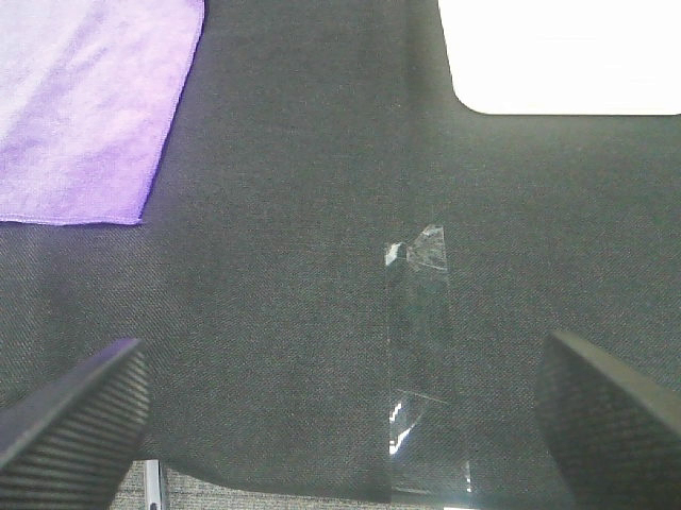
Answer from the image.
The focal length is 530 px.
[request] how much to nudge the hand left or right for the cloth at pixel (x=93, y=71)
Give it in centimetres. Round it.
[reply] left 21 centimetres
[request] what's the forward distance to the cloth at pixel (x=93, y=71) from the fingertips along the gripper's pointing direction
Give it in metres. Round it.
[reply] 0.40 metres
